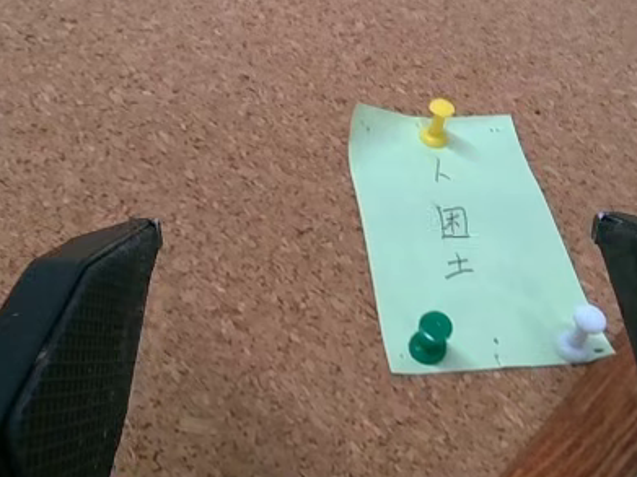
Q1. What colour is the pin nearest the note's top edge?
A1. The pin nearest the top edge is yellow.

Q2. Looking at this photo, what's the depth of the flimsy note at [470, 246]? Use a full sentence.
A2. The flimsy note at [470, 246] lies at roughly 16 cm from the camera.

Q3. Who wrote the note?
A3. Can't tell from the photo.

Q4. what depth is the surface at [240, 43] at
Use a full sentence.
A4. The surface at [240, 43] has a depth from the camera of 19 cm.

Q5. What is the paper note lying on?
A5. The paper note is on a brown cork surface.

